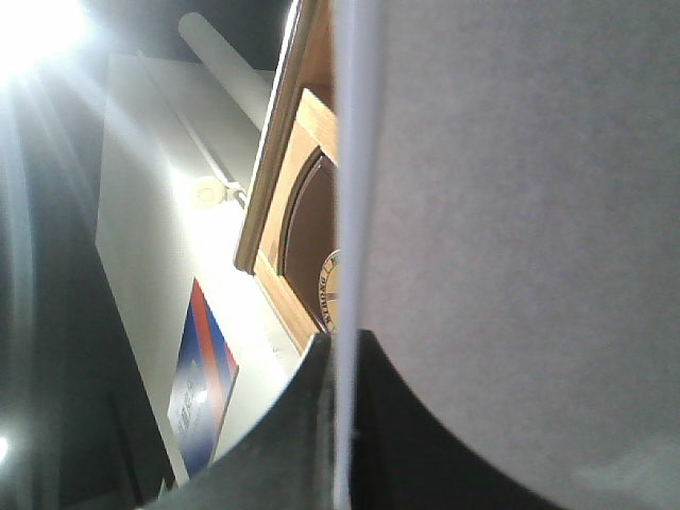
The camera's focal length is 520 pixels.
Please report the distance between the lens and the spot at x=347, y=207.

13.1 inches

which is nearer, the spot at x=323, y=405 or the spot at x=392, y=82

The spot at x=323, y=405

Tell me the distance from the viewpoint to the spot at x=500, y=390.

11.2 inches

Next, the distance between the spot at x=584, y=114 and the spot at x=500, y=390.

5.8 inches

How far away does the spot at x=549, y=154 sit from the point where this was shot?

10.1 inches

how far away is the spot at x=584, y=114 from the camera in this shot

9.7 inches

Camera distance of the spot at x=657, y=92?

9.7 inches

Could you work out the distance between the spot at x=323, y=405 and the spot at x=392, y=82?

8.0 inches

